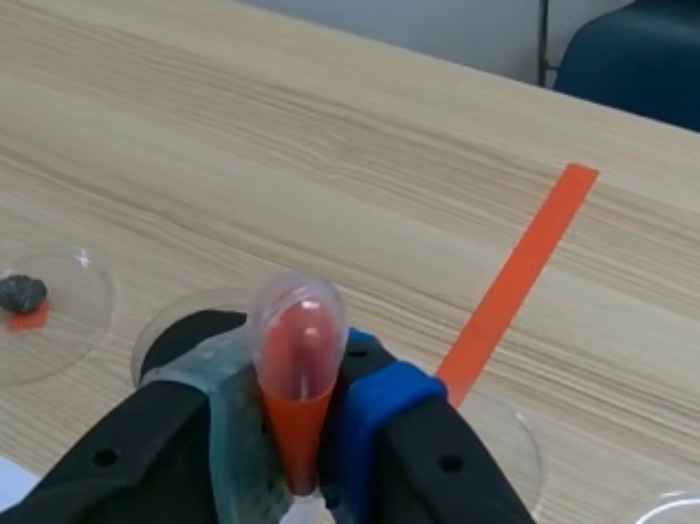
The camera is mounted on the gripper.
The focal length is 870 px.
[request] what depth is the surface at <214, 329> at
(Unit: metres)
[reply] It's 0.460 m away.
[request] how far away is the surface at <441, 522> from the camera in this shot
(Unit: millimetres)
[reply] 77 mm or so.
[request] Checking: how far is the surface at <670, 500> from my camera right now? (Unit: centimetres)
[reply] The camera is 37.5 cm from the surface at <670, 500>.
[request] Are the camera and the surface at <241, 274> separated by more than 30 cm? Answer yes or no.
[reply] yes
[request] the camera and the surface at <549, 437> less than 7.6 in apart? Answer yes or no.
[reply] no
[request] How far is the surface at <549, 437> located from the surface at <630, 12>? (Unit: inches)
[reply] Around 34.6 in.
